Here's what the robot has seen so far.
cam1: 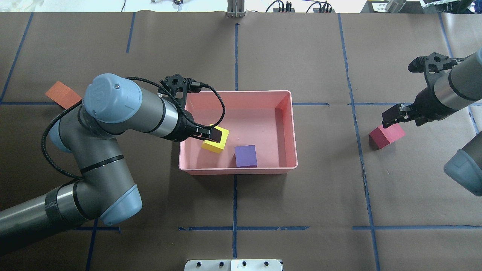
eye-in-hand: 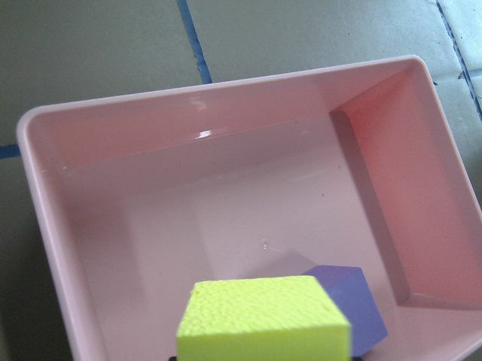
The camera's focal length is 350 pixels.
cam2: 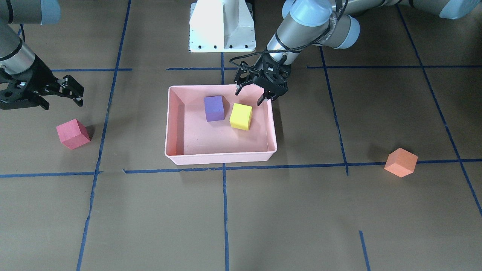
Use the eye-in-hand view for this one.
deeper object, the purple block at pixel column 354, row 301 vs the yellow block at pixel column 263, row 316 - the purple block
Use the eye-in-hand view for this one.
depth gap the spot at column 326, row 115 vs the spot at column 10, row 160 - 124 mm
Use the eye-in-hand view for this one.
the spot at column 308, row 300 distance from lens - 104 mm
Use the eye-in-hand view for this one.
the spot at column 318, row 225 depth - 356 mm
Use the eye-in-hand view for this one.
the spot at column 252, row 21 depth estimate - 381 mm
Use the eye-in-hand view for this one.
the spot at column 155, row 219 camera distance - 297 mm
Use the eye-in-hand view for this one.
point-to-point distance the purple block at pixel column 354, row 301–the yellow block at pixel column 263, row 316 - 215 mm
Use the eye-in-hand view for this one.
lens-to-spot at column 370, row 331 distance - 284 mm
